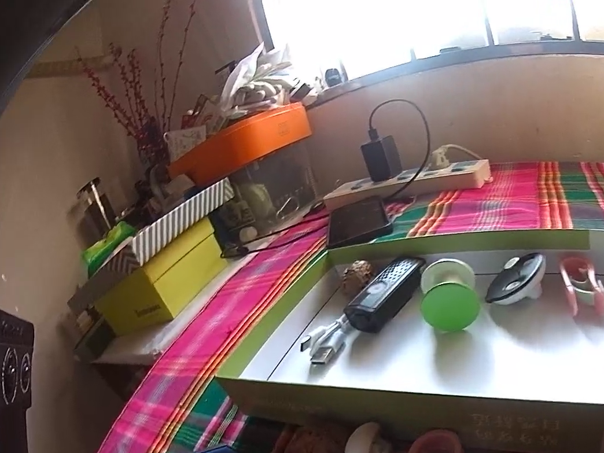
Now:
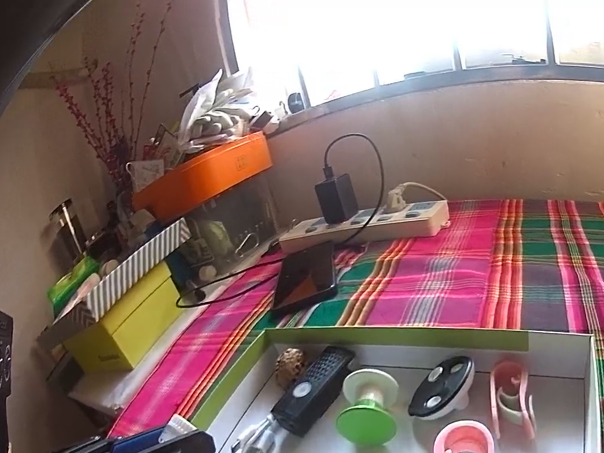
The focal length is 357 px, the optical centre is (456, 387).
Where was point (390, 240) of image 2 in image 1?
[437, 192]
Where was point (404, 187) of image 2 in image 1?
[446, 148]
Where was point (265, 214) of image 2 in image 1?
[305, 180]
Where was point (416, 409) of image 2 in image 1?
[493, 295]
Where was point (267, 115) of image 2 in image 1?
[306, 87]
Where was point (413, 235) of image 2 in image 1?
[459, 187]
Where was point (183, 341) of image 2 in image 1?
[230, 286]
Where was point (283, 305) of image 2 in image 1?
[339, 242]
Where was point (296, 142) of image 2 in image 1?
[334, 113]
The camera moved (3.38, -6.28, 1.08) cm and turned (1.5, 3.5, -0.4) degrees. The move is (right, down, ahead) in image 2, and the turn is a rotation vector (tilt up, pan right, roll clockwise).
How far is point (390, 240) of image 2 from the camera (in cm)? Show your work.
Match in image 1: (437, 192)
Lens distortion: too large to triangulate
Estimated depth ≈ 42.0 cm
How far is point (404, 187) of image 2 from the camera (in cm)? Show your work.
Match in image 1: (446, 148)
Lens distortion: too large to triangulate
Estimated depth ≈ 44.3 cm
